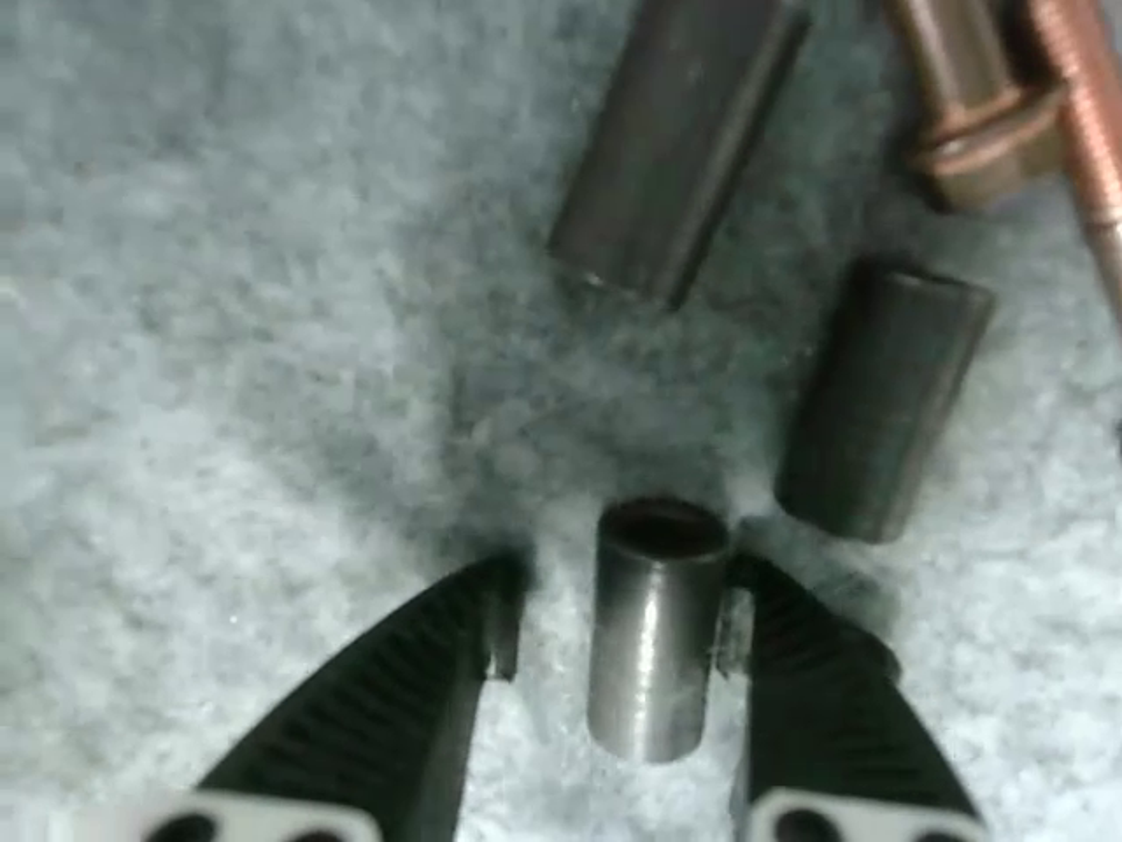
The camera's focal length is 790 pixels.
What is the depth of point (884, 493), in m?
0.11
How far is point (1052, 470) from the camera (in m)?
0.12
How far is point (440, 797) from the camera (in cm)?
9.3
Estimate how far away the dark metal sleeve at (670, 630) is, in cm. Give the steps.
Real size ~ 1.8 cm
Edges: (594, 626), (714, 633)
Size in the image = sqrt((714 - 594)**2 + (633 - 626)**2) = 120 px
Depth = focal length * real size / size in the image = 790 * 1.8 / 120 = 11.8 cm
